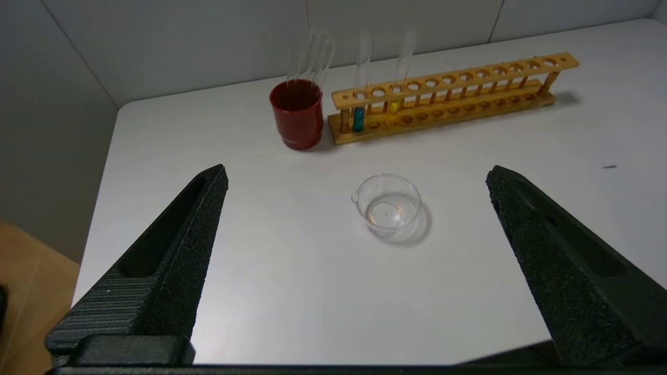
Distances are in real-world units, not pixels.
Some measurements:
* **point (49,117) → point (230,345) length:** 63 centimetres
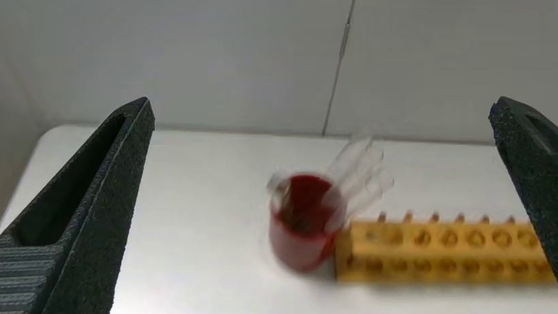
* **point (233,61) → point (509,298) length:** 43 centimetres
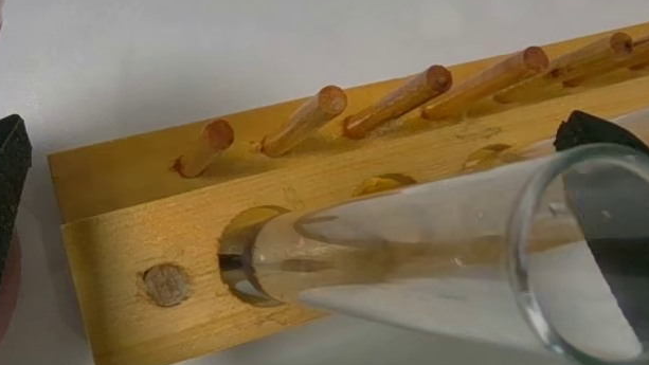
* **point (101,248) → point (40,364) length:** 10 centimetres
